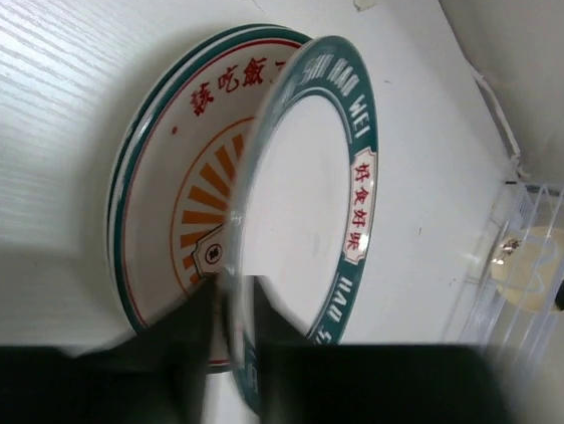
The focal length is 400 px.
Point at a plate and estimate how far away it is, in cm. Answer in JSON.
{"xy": [172, 189], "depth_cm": 17.7}
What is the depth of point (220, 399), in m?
0.27
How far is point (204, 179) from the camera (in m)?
0.19
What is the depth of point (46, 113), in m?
0.14
